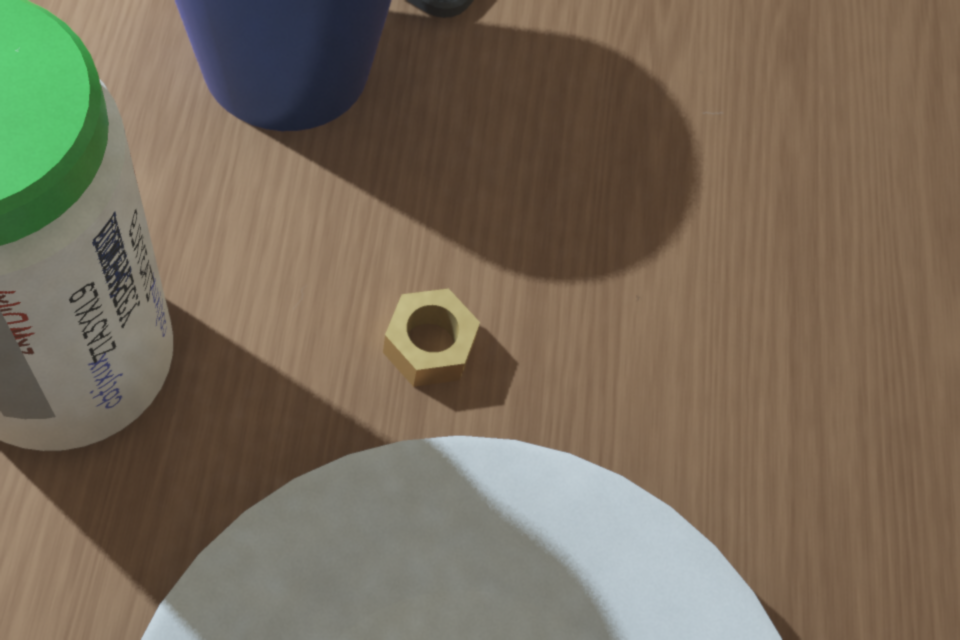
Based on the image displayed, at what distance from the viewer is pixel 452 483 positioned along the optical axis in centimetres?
34.5

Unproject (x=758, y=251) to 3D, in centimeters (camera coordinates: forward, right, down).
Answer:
(41.2, 9.5, -2.3)

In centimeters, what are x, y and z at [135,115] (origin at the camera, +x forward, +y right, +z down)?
(40.5, -11.6, -6.9)

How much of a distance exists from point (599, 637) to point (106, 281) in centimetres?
16.8

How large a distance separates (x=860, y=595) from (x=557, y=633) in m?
0.095

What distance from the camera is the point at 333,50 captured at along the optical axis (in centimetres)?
36.7

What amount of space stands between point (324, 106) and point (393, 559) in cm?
15.3

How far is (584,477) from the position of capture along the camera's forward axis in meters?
0.347

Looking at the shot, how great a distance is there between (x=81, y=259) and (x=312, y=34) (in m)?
0.118

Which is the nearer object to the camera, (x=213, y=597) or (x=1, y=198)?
(x=1, y=198)

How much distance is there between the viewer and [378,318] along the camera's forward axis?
1.258 ft

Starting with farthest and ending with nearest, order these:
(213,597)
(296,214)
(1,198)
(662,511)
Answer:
(296,214) > (662,511) > (213,597) > (1,198)

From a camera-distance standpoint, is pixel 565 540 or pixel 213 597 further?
pixel 565 540

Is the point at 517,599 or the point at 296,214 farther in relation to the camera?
the point at 296,214

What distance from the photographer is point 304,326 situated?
0.379 m

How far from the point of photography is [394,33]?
0.433 meters

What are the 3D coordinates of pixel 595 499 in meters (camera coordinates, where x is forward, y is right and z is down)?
(0.346, 0.033, 0.052)

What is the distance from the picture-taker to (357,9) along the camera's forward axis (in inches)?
13.88

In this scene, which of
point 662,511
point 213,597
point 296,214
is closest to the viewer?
point 213,597

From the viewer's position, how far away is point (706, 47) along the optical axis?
449 millimetres

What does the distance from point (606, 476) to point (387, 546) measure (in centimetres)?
6.6

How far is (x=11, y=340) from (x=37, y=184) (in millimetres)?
53

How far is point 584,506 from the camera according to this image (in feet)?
1.136
